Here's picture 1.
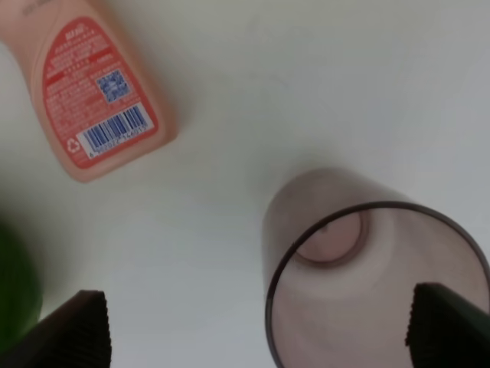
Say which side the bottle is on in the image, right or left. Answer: Left.
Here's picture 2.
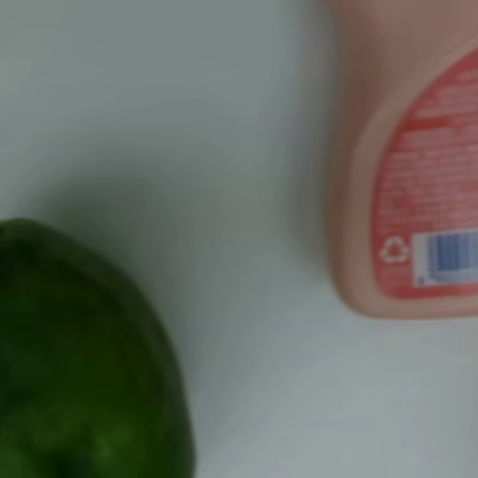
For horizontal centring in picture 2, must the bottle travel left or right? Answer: Left.
